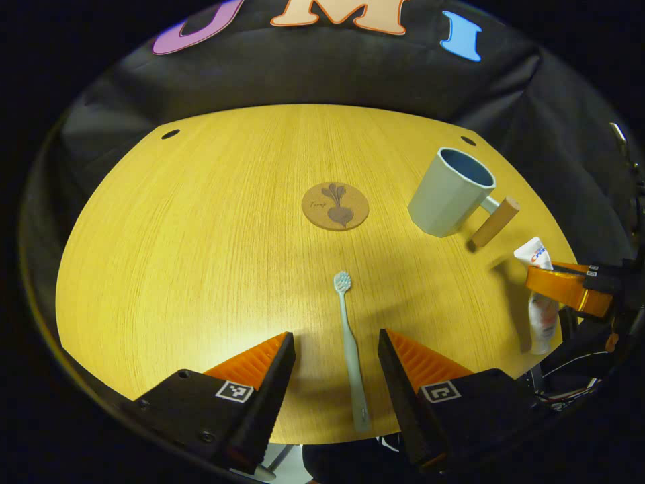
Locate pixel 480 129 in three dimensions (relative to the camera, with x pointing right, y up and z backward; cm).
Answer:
(59.2, 50.5, -55.0)

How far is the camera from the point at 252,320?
0.164 m

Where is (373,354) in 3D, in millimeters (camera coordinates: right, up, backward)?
(41, -105, -151)

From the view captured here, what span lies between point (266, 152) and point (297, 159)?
2.48 inches

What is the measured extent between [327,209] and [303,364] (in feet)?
0.599

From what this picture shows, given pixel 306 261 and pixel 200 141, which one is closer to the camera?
pixel 306 261

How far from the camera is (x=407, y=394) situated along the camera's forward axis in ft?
0.213

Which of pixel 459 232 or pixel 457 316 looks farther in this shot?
pixel 459 232

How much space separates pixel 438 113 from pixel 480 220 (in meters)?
0.541

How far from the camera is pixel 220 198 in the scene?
249mm

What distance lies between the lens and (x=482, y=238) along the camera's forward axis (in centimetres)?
19.3

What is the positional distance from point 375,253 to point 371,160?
207 mm

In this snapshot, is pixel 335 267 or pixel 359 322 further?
pixel 335 267

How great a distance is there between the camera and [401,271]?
202 millimetres

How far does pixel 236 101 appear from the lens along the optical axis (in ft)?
1.469

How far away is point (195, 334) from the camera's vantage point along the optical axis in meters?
0.149

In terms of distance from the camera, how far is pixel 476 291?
0.191 meters

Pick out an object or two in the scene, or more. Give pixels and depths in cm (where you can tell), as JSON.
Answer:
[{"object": "tabletop", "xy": [179, 269], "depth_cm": 18.5}, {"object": "toothbrush", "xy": [350, 349], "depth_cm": 14.9}, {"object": "toothpaste", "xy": [537, 300]}]
